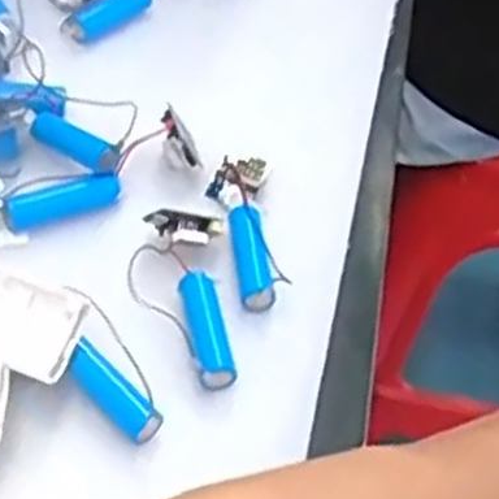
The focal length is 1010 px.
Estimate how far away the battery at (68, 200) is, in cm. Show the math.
Opposite edges: (3, 217), (120, 185)
Real size ≈ 5.1 cm
Size in pixels = √((120 - 3)² + (217 - 185)²) = 121 px
Distance = focal length × real size / size in pixels = 1010 × 5.1 / 121 = 42.6 cm
